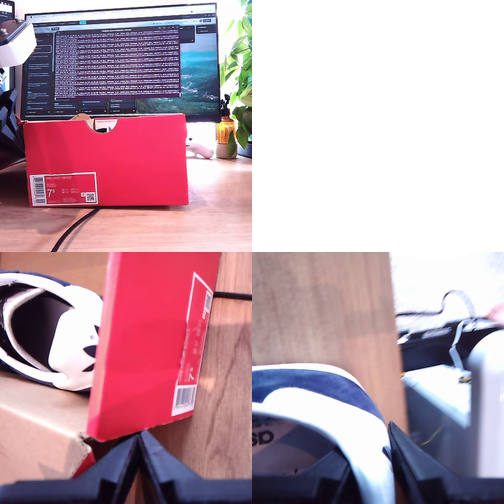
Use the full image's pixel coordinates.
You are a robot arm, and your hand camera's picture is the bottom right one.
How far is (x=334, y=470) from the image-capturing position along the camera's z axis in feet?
0.268

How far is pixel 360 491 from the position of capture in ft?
0.288

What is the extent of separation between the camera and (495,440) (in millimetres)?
235

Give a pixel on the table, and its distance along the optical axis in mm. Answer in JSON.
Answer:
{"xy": [296, 304], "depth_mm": 154}

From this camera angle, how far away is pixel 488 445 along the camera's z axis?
0.237 metres

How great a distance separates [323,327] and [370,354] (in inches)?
1.52

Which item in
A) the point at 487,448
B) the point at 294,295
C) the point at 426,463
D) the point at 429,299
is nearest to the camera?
the point at 426,463

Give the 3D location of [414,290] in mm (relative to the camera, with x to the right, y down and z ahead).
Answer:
(172, -405, 1118)

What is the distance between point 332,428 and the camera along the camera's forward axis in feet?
0.310

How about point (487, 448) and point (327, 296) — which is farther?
point (487, 448)

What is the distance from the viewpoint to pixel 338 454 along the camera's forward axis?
93 mm

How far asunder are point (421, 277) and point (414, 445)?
1.136 m

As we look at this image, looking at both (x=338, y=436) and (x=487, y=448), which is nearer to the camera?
(x=338, y=436)

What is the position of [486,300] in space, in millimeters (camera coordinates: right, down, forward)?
(552, -396, 1232)

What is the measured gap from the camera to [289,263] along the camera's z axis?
0.147m

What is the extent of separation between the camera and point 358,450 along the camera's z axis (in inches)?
3.52

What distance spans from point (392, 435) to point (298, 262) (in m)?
0.120
